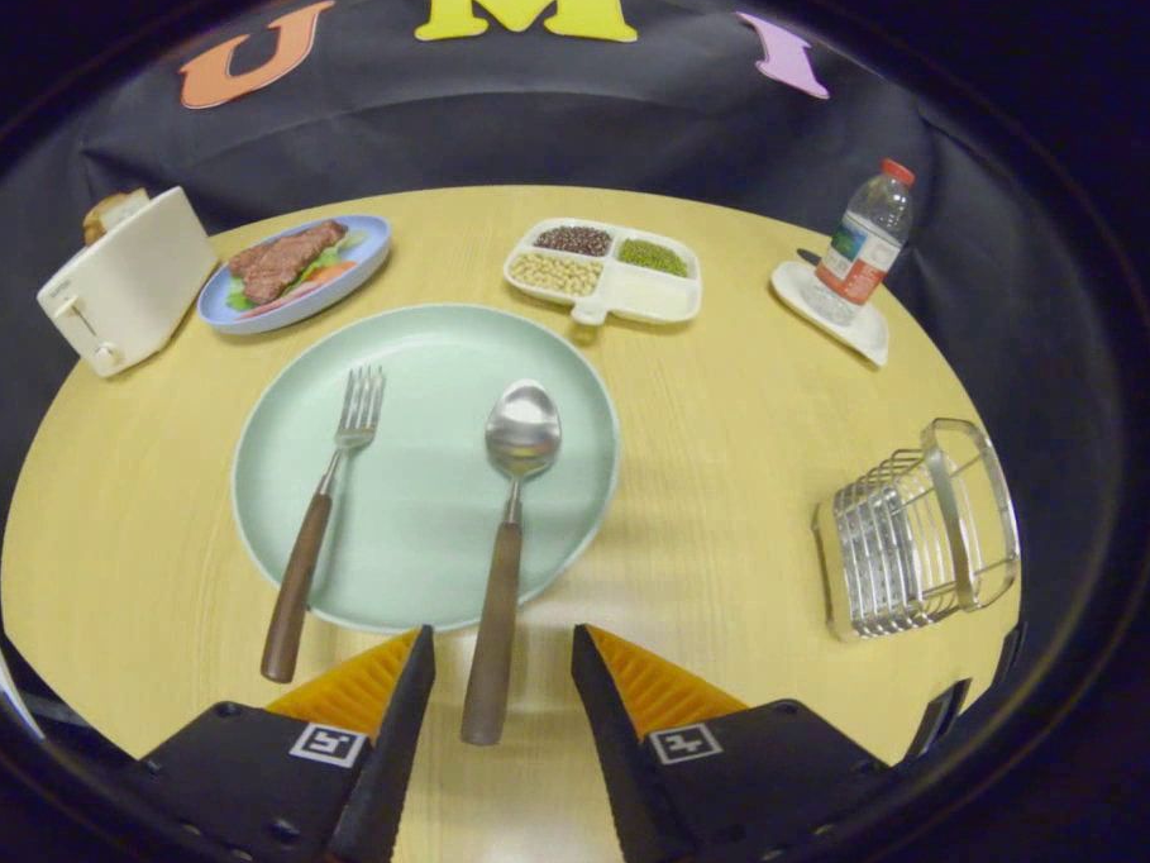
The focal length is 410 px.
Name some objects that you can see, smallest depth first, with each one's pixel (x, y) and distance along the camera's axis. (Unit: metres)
- light green plate: [409, 539]; 0.188 m
- spoon with wooden handle: [523, 433]; 0.207 m
- fork with wooden handle: [358, 422]; 0.224 m
- white divided tray: [626, 291]; 0.281 m
- meat steak: [267, 270]; 0.291 m
- blue oval plate: [367, 239]; 0.333 m

